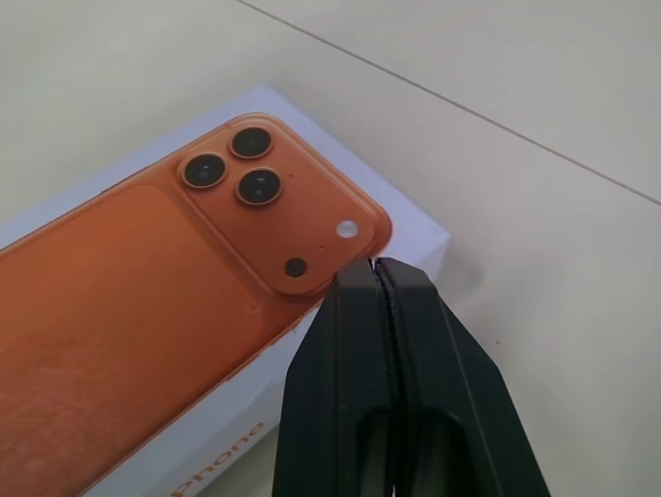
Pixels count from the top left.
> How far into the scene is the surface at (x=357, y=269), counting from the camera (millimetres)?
86 millimetres
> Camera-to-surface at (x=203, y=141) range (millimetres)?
160 millimetres
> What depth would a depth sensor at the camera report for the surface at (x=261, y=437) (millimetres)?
132 millimetres
